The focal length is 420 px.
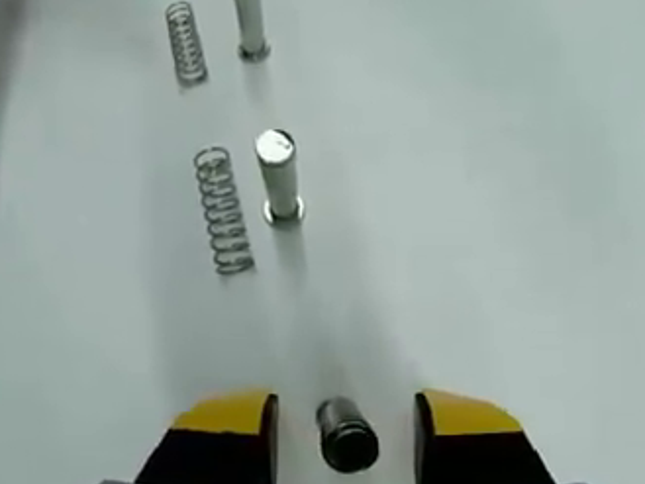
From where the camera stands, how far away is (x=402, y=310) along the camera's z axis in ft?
0.539

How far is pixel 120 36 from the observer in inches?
7.77

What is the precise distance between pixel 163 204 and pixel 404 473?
0.151 metres

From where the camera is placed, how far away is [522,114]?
7.68 inches

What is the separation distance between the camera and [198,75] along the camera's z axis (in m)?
0.187

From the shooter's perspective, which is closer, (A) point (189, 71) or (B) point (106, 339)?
(B) point (106, 339)

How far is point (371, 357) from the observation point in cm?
15.9

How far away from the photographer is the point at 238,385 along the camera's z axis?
0.153 meters

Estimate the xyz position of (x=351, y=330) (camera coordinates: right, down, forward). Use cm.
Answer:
(1.1, 3.5, 16.1)

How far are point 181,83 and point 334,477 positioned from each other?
0.192 meters

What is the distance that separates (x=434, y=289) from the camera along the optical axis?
0.549ft

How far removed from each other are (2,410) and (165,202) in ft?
0.430

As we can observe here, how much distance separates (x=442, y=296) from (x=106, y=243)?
0.145 metres

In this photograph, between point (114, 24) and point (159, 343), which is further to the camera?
point (114, 24)

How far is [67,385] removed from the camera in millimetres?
147

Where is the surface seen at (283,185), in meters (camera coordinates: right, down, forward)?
(-0.013, -0.019, 0.138)

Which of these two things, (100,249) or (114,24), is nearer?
(100,249)

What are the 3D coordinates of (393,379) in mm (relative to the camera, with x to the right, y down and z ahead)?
(28, 54, 157)

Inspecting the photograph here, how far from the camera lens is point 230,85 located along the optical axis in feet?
0.623

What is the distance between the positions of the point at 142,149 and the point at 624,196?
25.2 centimetres

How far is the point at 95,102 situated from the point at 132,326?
0.117m
